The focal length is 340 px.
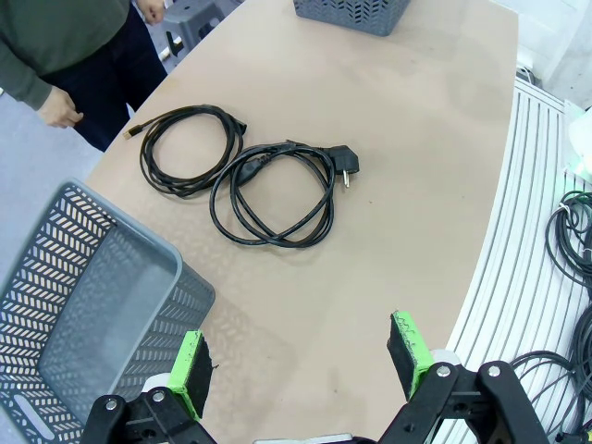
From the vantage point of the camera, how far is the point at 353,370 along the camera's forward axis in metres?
0.355

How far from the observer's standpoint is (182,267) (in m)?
0.286

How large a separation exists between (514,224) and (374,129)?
338 millimetres

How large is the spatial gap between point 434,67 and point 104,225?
594 mm

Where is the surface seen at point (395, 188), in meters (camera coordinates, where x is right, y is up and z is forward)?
(0.133, 0.051, 0.430)

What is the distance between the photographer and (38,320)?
0.364 metres

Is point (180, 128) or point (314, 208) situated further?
point (180, 128)

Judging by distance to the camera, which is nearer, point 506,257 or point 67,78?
point 506,257

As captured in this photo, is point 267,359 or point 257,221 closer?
point 267,359

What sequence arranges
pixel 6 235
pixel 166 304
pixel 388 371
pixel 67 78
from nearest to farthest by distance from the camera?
pixel 166 304, pixel 388 371, pixel 67 78, pixel 6 235

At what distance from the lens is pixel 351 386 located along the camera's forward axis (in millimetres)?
348

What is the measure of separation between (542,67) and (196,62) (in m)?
0.977

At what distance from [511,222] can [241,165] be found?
0.496m

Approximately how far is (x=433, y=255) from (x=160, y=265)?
0.353m

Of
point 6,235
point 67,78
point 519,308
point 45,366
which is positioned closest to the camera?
point 45,366

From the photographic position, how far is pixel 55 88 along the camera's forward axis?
57.5 centimetres

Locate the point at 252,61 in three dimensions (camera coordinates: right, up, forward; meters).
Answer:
(-0.078, 0.295, 0.546)

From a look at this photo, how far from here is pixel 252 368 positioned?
0.366 m

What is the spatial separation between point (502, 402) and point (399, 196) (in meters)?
0.371

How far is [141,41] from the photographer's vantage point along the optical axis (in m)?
0.797

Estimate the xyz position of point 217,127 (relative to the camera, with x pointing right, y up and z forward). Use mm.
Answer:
(-121, 155, 497)

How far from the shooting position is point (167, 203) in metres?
0.457

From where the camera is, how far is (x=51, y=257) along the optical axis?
360 millimetres
